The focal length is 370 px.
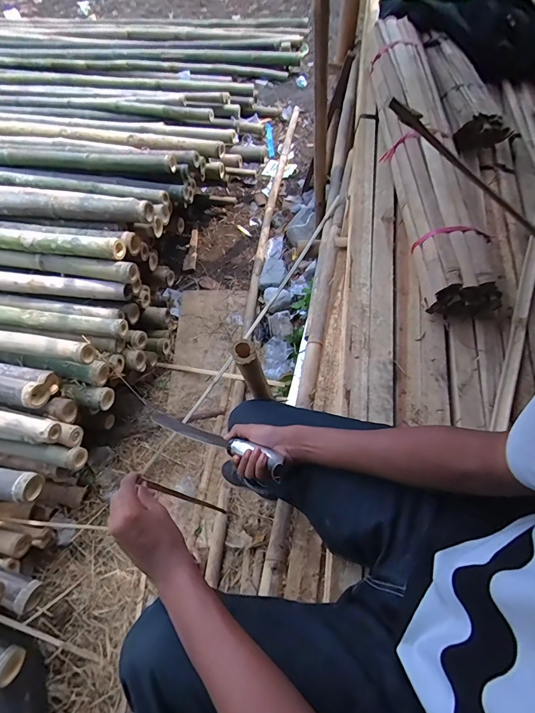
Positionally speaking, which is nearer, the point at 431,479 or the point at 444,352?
the point at 431,479

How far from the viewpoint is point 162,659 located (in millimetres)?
393

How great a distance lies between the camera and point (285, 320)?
1.721 m

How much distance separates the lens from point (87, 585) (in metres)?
1.316

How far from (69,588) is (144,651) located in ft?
3.903

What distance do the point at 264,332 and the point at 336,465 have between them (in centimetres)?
130.2

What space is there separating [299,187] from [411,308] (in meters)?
1.933

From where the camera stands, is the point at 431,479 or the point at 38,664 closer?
the point at 431,479

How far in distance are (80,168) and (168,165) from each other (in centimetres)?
41.0

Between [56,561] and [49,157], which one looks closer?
[56,561]

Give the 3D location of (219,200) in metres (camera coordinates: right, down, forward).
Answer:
(-0.308, -1.006, 2.370)

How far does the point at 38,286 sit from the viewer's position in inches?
55.12

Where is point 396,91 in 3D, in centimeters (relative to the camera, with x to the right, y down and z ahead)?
(36.6, -75.1, 103.9)

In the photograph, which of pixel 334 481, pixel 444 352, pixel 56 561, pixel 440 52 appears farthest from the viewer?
pixel 56 561

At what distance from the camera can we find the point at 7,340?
1.250 meters

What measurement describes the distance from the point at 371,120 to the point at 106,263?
1014 millimetres

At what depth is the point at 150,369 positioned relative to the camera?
1715mm

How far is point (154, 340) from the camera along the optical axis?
64.80 inches

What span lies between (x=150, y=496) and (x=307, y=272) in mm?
1627

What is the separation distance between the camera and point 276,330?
1.743m

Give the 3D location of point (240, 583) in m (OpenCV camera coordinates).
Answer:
(-0.097, 0.799, 1.293)

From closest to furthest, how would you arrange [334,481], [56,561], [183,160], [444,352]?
1. [334,481]
2. [444,352]
3. [56,561]
4. [183,160]

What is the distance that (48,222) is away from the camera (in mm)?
1476
